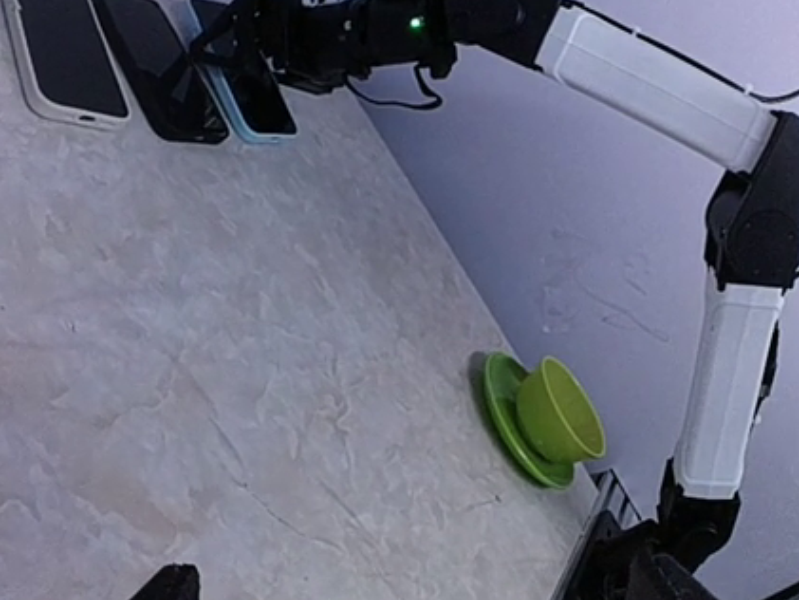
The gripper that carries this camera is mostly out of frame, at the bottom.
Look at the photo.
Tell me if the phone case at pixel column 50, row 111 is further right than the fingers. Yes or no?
No
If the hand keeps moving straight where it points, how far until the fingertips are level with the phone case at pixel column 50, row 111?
28 cm
